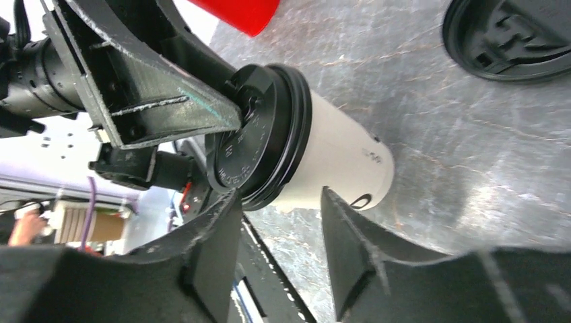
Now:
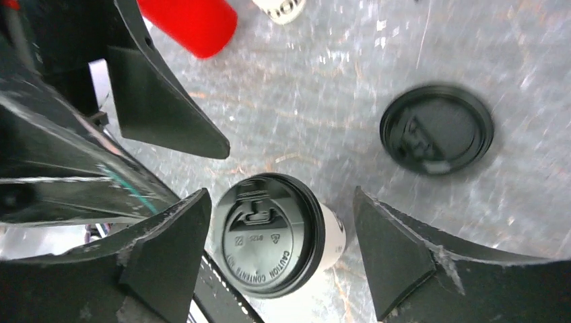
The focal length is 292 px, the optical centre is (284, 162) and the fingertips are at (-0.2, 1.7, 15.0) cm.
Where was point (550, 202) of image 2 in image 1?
out of view
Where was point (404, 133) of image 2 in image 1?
[486, 32]
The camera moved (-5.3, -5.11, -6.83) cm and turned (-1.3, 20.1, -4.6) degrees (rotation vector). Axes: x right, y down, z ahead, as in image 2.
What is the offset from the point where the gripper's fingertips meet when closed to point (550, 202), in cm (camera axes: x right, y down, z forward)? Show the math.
Match in image 1: out of view, so can't triangulate
Depth by eye: about 22.2 cm
Right of the camera: about 20.5 cm
Down from the camera: about 3.1 cm
From the fingertips = (right, down, depth) - fingertips = (20.5, 3.1, 22.2) - (-0.2, 1.7, 15.0) = (20.7, 1.4, 7.2) cm
Is that point where the fingertips would close? no
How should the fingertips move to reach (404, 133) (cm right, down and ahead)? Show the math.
Match in image 1: (486, 32)
Lens distortion: small
With the camera's turn undone = (486, 32) rotated by (1.3, -20.1, 4.6) degrees = (369, 55)
Disparity in y = 55 - 133 = -78 px
Pixels from centre = 55 - 162 = -107 px
Depth = (focal length * move down - pixels from centre * move ahead) / disparity = (292 * (-5.11) - (-107) * (-6.83)) / (-78) = (-1492.12 - 730.81) / (-78) = -2222.93 / (-78) = 28.5 cm
Right of the camera = (x - centre x) * depth / focal length = (404 - 284) * 28.5 / 292 = 11.7 cm
Down from the camera = (y - centre y) * depth / focal length = (133 - 162) * 28.5 / 292 = -2.8 cm
From the fingertips = (right, down, depth) - fingertips = (11.7, -2.8, 28.5) - (-0.2, 1.7, 15.0) = (11.9, -4.5, 13.5) cm
Is that point where the fingertips would close? no
